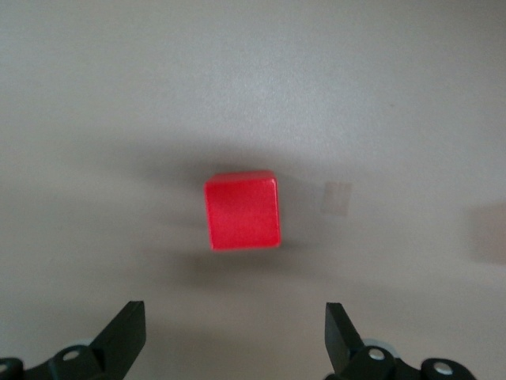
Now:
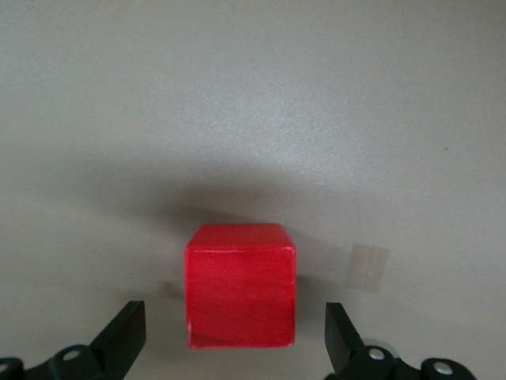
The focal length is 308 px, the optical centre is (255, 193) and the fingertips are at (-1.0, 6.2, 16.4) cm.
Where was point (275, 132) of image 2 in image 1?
[262, 103]
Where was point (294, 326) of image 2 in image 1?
[279, 232]
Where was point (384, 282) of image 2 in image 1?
[351, 207]
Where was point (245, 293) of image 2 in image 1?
[245, 212]
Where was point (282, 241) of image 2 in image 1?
[267, 176]
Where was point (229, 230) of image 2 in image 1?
[233, 175]
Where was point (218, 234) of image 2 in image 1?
[225, 177]
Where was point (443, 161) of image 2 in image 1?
[390, 115]
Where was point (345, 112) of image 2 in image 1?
[313, 83]
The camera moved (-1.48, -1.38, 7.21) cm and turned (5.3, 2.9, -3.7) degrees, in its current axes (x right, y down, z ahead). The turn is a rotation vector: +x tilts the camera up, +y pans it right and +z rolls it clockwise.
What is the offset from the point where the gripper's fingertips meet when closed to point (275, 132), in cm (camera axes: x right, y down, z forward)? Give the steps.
In image 1: (262, 103)
Lens distortion: small
Without the rotation = (262, 103) rotated by (-5.3, -2.9, 3.7) degrees = (251, 133)
Disparity in x = 251 - 275 = -24 px
Pixels from centre = 251 - 255 = -4 px
Depth = (focal length × move right - pixels from centre × move ahead) / disparity = (308 × (-1.48) - (-4) × 7.21) / (-24) = (-455.84 - (-28.84)) / (-24) = -427 / (-24) = 17.8 cm
Right of the camera = (x - centre x) × depth / focal length = (275 - 255) × 17.8 / 308 = 1.2 cm
Down from the camera = (y - centre y) × depth / focal length = (132 - 193) × 17.8 / 308 = -3.5 cm
Offset = (right, down, depth) - fingertips = (1.2, -3.5, 17.8) - (-1.0, 6.2, 16.4) = (2.2, -9.7, 1.4) cm
Would closing now pinch that exact spot? no
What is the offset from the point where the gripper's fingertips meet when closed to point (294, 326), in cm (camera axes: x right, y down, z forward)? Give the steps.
In image 1: (279, 232)
Lens distortion: small
Without the rotation = (279, 232) rotated by (-5.3, -2.9, 3.7) degrees = (260, 262)
Disparity in y = 262 - 326 = -64 px
Pixels from centre = 262 - 193 = 69 px
Depth = (focal length × move down - pixels from centre × move ahead) / disparity = (308 × (-1.38) - 69 × 7.21) / (-64) = (-425.04 - 497.49) / (-64) = -922.53 / (-64) = 14.4 cm
Right of the camera = (x - centre x) × depth / focal length = (294 - 255) × 14.4 / 308 = 1.8 cm
Down from the camera = (y - centre y) × depth / focal length = (326 - 193) × 14.4 / 308 = 6.2 cm
Offset = (right, down, depth) - fingertips = (1.8, 6.2, 14.4) - (-1.0, 6.2, 16.4) = (2.8, 0.0, -2.0) cm
Would closing now pinch that exact spot? maybe
